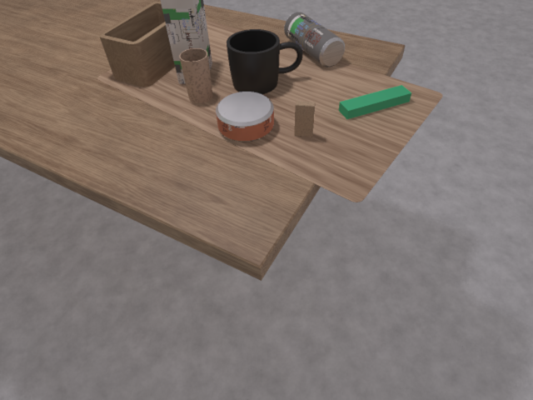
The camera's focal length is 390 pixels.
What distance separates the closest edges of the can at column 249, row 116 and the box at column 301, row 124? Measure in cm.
3
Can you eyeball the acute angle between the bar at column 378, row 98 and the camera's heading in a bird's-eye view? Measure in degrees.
70
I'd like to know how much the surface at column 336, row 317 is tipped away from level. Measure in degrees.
0
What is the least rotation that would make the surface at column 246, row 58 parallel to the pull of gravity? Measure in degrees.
0
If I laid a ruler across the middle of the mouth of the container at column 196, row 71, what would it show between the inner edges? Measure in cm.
4
